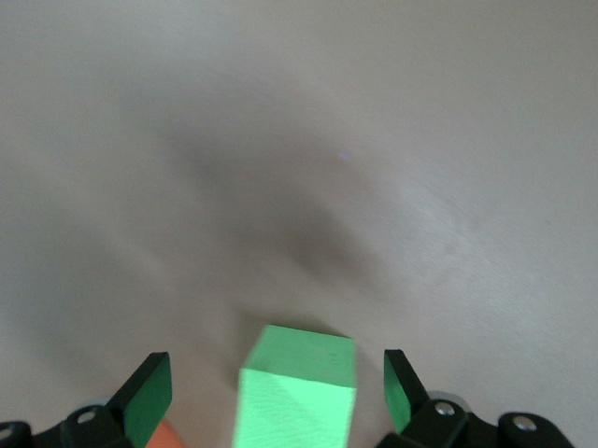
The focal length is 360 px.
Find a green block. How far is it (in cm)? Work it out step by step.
Location: (297, 382)
Opposite edges: (239, 385), (354, 395)
Apparent size = sqrt((354 - 239)^2 + (395 - 385)^2) = 115 px
Actual size: about 6.3 cm
Depth = focal length * actual size / apparent size = 360 * 6.3 / 115 = 19.7 cm
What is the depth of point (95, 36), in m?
0.246
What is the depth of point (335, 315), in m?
0.246
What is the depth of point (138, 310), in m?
0.263
